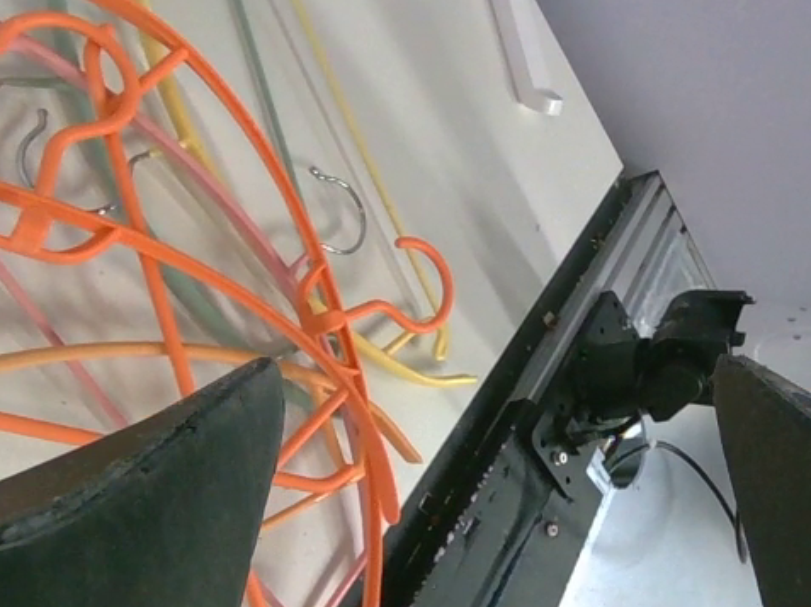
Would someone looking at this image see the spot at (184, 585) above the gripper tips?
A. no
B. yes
A
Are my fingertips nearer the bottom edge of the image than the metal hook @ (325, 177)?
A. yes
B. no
A
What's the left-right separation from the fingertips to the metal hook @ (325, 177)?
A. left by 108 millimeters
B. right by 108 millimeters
A
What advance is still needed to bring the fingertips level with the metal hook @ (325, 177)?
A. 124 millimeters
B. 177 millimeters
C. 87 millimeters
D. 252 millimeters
D
